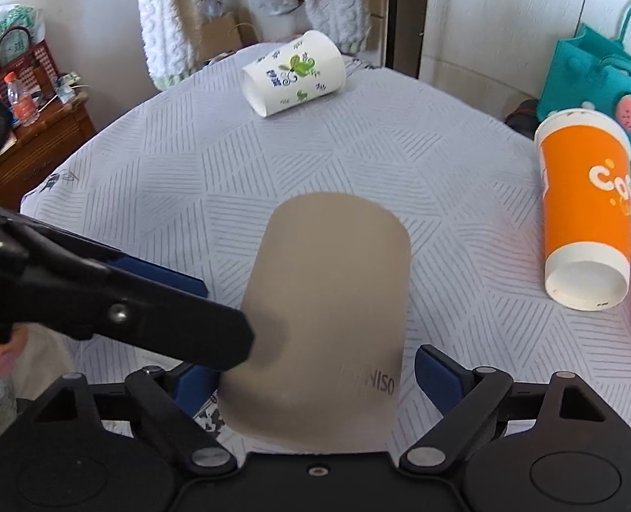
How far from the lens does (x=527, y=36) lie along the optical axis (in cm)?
59.4

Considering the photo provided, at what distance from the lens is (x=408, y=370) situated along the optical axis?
186 millimetres

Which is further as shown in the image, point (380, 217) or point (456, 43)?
point (456, 43)

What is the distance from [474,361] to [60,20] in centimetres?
148.9

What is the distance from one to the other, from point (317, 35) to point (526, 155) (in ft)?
0.726

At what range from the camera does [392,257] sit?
13.9 centimetres

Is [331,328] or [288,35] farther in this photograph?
[288,35]

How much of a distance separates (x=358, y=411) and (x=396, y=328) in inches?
1.36

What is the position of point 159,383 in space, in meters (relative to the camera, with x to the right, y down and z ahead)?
(-0.044, 0.035, 0.091)

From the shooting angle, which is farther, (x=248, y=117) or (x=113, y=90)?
(x=113, y=90)

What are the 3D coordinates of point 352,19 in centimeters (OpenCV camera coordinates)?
(9.9, -64.5, 83.7)

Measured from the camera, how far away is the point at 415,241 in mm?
236

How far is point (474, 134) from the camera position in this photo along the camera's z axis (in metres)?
0.304

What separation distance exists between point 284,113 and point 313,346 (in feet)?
0.891

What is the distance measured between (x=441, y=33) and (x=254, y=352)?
90.3 cm

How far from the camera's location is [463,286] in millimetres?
214

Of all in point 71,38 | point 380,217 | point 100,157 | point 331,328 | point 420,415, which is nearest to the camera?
point 331,328

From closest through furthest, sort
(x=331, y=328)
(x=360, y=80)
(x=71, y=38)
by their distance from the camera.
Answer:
(x=331, y=328) < (x=360, y=80) < (x=71, y=38)

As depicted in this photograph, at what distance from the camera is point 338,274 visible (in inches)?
4.97

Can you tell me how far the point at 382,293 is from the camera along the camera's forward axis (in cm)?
12.8

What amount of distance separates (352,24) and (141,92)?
943 millimetres

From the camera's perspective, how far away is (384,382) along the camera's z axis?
11.3 cm

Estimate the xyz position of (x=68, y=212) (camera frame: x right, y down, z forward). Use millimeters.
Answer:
(-219, -41, 268)
